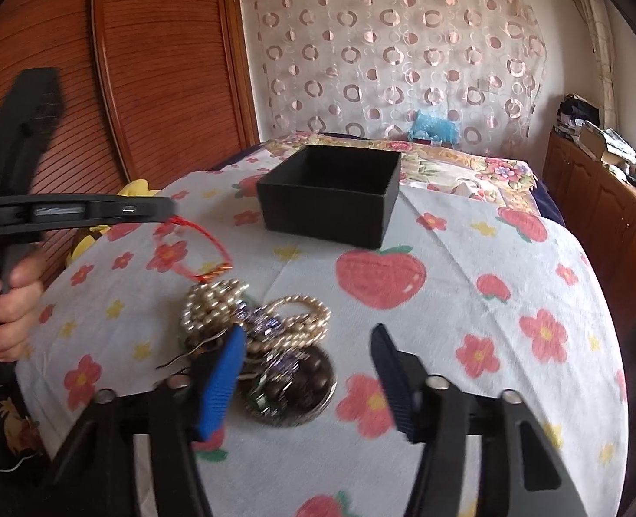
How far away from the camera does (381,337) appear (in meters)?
0.100

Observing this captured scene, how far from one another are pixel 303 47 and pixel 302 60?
4.39 inches

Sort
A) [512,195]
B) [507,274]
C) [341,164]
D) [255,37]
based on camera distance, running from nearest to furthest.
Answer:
1. [507,274]
2. [341,164]
3. [512,195]
4. [255,37]

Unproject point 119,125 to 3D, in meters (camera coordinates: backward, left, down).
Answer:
(-0.629, 0.656, -0.452)

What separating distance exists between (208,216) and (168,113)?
83.8 cm

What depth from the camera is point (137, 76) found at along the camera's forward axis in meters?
0.616

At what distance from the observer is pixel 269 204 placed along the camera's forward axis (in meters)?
0.259

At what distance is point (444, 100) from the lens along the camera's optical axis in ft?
5.061

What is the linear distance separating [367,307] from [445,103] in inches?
78.98

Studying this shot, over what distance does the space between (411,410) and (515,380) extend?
13.2 centimetres

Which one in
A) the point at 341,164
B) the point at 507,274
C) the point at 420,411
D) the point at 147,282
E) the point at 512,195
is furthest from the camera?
the point at 512,195

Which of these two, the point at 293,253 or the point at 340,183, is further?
the point at 340,183

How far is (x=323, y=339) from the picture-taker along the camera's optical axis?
0.177m

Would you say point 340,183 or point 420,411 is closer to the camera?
point 420,411

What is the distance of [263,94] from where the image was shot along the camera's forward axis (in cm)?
195.4

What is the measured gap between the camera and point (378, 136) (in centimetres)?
191.0

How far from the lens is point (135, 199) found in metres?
0.144

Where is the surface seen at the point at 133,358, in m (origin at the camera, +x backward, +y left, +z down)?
(-0.166, 0.147, 0.080)

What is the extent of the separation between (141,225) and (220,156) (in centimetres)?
96.9

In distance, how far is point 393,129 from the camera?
1830mm

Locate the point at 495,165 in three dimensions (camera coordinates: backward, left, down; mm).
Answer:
(-1038, -870, -457)

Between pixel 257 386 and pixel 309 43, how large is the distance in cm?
222.9
